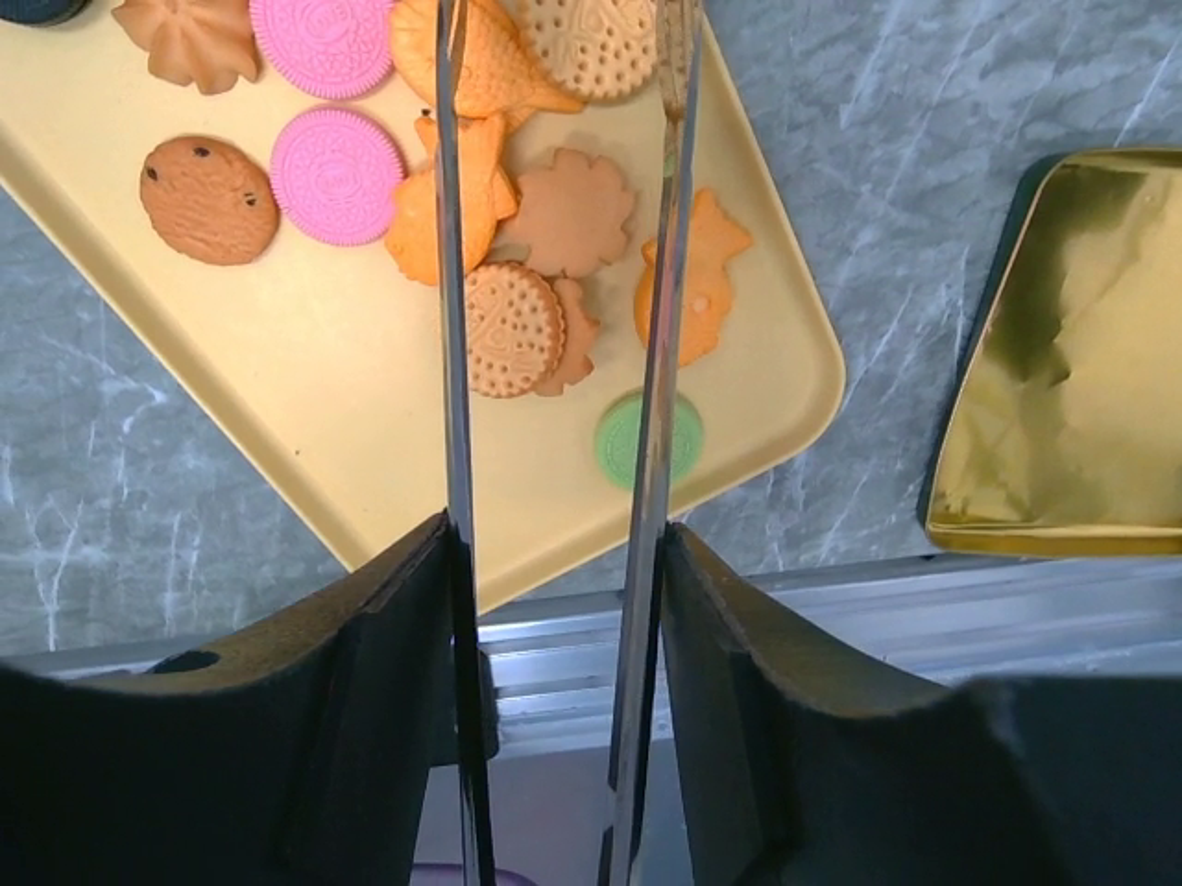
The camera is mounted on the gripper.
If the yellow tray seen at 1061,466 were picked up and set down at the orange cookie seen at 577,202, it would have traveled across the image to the left.
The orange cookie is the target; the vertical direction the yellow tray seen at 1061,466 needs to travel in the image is up.
